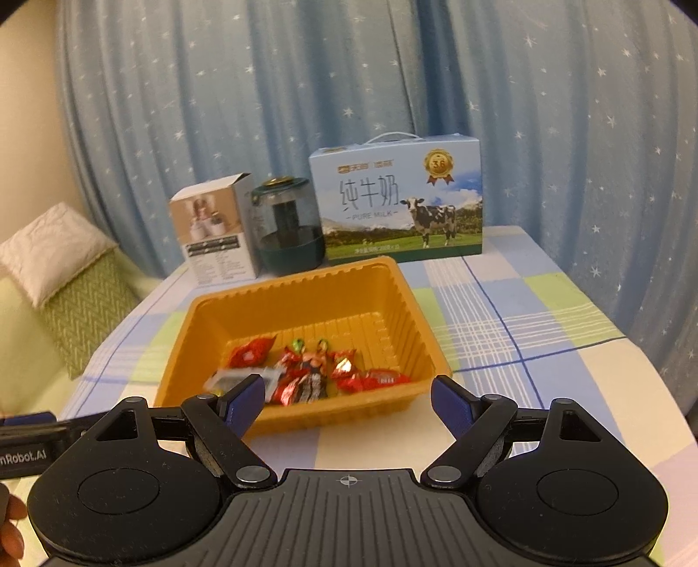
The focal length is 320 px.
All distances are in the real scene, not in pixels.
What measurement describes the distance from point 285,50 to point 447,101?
0.405m

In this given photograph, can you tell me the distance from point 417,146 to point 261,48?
1.809 feet

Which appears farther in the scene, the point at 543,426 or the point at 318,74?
the point at 318,74

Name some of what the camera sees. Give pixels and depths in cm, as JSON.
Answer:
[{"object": "blue milk carton", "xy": [397, 196], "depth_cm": 49.8}, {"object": "white product box", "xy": [216, 227], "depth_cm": 53.7}, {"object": "dark green jar", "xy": [288, 227], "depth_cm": 53.4}, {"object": "orange plastic tray", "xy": [395, 305], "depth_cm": 36.5}]

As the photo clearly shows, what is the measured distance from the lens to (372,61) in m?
0.517

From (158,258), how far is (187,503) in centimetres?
139.7

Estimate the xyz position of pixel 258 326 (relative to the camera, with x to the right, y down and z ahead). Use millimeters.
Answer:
(-118, 32, 421)

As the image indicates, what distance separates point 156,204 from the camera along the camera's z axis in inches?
41.81

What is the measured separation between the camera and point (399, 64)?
0.515 meters

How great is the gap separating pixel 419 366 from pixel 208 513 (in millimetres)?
267

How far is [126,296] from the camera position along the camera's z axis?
1.064 metres

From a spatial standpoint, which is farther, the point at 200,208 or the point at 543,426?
the point at 200,208

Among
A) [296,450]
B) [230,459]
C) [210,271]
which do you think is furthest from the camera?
[210,271]

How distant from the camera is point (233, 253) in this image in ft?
1.847

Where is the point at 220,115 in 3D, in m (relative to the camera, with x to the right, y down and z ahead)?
(-0.362, -0.531, 0.770)

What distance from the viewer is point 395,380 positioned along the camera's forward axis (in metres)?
0.283

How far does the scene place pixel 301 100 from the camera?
0.685m

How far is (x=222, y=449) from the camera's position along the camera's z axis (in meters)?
0.065
